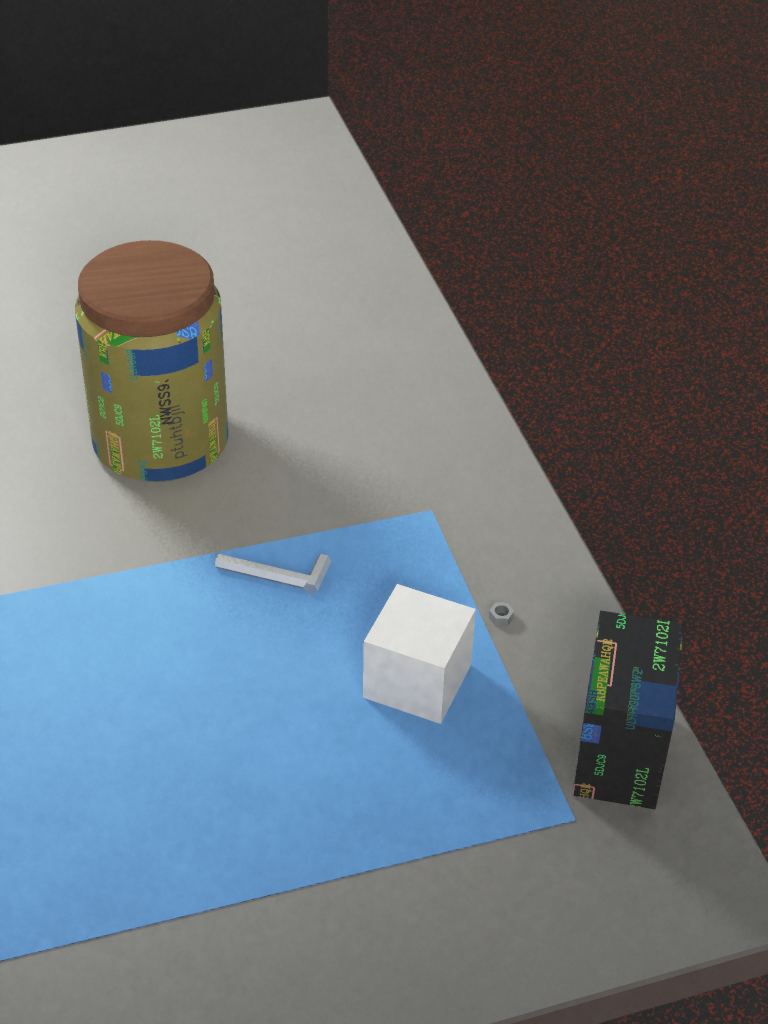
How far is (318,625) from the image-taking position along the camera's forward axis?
1.017m

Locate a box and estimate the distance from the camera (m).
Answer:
[629,709], 0.876 m

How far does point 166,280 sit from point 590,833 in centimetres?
41.1

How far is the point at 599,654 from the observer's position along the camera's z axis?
90.3cm

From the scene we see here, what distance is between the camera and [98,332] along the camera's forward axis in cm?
102.9

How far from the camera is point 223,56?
2.496 m

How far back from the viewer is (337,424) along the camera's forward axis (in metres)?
1.148

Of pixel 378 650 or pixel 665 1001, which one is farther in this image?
pixel 378 650

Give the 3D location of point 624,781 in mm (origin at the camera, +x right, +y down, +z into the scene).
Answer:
(127, 143, 915)

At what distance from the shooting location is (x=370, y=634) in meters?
0.949

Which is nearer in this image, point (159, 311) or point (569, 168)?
point (159, 311)

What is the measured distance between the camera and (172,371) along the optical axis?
1038mm

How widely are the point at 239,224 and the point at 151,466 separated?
0.972 ft

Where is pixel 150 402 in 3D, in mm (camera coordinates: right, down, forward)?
(-142, -67, 1051)

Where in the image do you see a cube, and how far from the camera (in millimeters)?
(418, 653), 939 millimeters

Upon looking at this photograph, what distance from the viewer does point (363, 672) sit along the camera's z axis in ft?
3.159

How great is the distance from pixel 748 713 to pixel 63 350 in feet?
3.018

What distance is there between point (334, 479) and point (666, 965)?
391mm

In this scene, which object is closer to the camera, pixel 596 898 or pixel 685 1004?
pixel 596 898
